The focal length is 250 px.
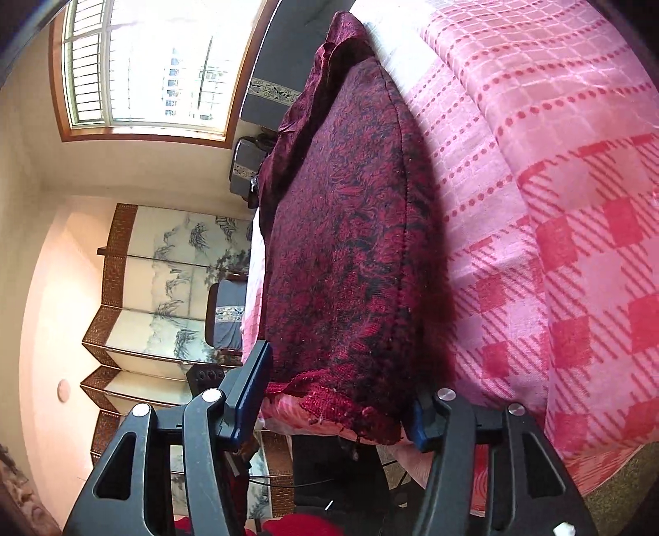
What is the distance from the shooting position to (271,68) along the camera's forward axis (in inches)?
39.46

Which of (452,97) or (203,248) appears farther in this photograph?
(203,248)

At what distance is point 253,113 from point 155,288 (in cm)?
167.4

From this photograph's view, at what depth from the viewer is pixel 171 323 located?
1.900 m

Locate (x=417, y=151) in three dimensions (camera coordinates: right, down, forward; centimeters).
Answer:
(4.6, -6.7, 11.5)

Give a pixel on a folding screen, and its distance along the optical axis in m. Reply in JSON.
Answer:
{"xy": [165, 280], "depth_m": 1.948}

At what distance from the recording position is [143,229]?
6.153 feet

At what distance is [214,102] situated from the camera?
1.470m

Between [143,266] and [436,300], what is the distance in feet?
8.090

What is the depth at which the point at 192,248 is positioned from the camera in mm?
2075

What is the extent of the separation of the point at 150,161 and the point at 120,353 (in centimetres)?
160.4

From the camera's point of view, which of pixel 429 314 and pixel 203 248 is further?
pixel 203 248

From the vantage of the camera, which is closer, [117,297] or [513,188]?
[513,188]

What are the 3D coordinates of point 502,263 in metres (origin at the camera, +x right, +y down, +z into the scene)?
(0.063, -0.006, 0.076)

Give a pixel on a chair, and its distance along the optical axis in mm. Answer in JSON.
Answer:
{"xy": [227, 313], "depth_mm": 1764}

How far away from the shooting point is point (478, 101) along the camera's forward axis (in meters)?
0.063

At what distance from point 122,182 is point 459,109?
266.8 cm

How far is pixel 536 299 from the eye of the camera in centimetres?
6.1

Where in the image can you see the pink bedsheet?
(556, 206)

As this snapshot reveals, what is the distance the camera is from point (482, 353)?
0.077 meters
